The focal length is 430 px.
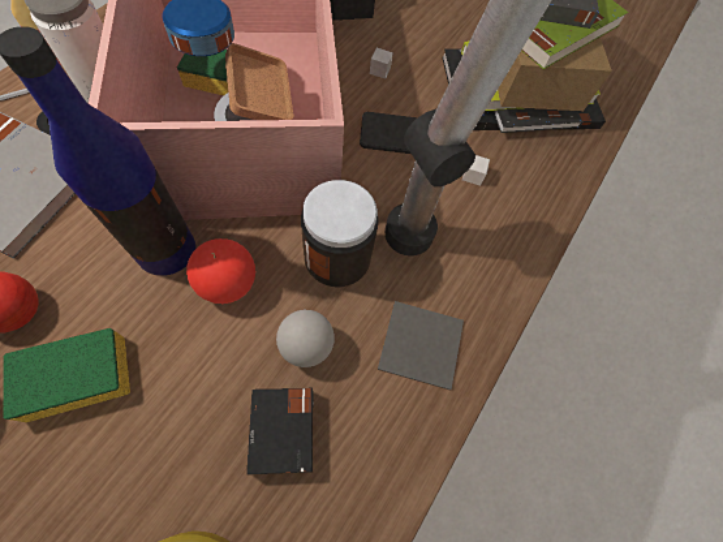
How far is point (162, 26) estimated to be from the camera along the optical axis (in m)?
0.690

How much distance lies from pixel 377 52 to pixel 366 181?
0.792 feet

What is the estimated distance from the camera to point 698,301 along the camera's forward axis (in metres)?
1.449

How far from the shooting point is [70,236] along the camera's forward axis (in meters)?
0.571

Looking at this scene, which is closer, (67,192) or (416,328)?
(416,328)

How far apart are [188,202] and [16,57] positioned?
269 millimetres

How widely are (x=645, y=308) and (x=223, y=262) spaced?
4.747 feet

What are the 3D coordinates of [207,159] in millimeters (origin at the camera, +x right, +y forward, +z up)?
(-173, 492, 125)

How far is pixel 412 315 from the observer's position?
556 millimetres

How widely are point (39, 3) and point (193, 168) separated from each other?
28.7 cm

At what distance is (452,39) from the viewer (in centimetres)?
79.8

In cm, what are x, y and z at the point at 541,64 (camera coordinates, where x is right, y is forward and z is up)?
(24.7, 59.9, 28.3)

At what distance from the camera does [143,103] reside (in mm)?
585

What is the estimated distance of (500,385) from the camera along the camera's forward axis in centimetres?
127.3

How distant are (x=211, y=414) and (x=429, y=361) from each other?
0.264 meters

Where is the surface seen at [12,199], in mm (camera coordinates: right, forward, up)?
(-449, 563, 91)

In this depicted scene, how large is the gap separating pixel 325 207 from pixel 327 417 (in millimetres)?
241

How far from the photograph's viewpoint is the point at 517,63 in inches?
24.01

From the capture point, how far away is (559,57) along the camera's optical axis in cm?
60.7
